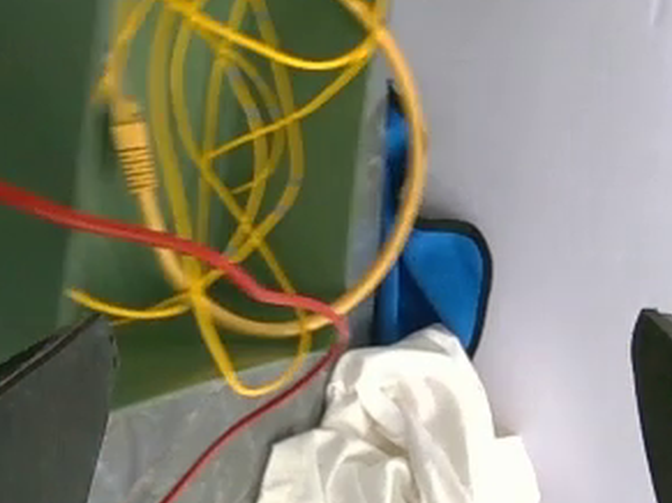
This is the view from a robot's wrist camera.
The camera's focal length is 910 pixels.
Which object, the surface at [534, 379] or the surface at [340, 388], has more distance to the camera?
the surface at [534, 379]

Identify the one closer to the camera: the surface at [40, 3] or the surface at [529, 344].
the surface at [40, 3]

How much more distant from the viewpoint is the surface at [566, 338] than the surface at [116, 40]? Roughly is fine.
36 cm

